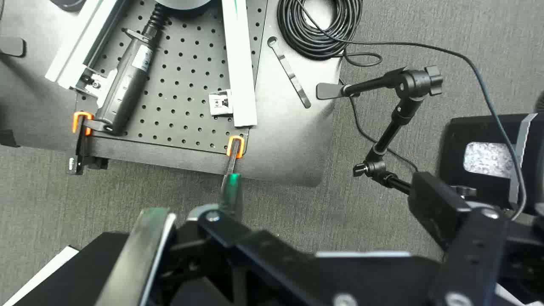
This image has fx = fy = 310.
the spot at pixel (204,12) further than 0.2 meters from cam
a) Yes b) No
a)
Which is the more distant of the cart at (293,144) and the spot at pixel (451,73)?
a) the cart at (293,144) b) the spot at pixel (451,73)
b)
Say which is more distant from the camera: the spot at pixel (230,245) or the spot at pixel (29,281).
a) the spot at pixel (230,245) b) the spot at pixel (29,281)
b)
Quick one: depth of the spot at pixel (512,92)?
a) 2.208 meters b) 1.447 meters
b)
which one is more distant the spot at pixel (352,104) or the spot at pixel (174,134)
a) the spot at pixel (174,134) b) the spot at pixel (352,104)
b)
